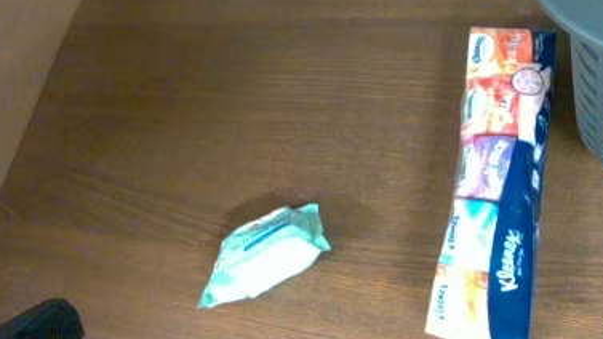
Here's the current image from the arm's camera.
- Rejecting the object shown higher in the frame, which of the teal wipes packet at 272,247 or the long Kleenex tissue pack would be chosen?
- the long Kleenex tissue pack
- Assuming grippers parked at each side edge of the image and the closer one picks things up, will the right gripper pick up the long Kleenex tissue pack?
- yes
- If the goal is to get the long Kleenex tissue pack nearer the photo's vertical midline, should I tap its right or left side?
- right
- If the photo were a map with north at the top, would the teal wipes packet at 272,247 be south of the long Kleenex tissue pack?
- no
